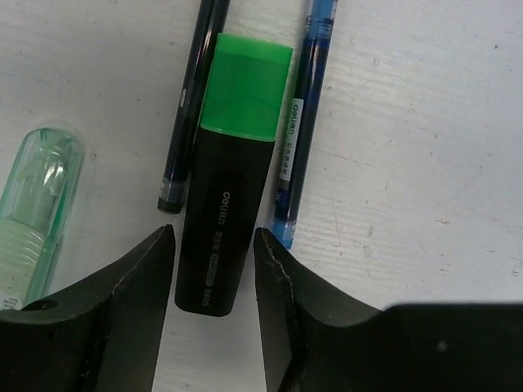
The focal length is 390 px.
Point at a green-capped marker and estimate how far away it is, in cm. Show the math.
Location: (229, 189)
Endpoints: (202, 314), (255, 39)
Apparent size = √((255 - 202)² + (314 - 39)²) = 280 px
Actual size ≈ 10.3 cm
Depth = focal length · actual size / apparent size = 390 · 10.3 / 280 = 14.3 cm
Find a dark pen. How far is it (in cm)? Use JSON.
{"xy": [200, 81], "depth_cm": 13.6}
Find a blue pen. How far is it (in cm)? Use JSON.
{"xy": [308, 100], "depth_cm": 13.6}
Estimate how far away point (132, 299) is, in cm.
8.8
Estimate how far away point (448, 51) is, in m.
0.14
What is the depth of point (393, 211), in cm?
15.5
